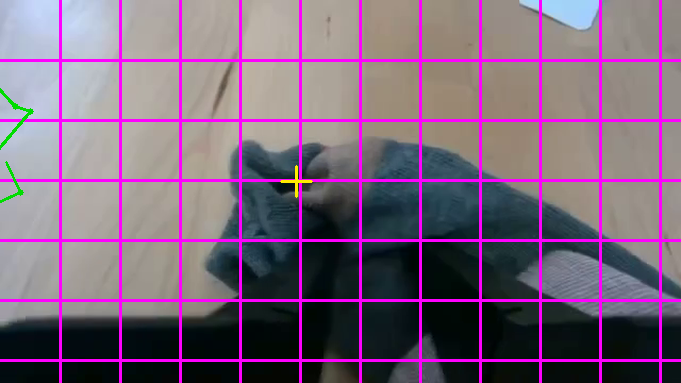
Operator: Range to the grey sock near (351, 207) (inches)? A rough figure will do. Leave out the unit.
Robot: 4
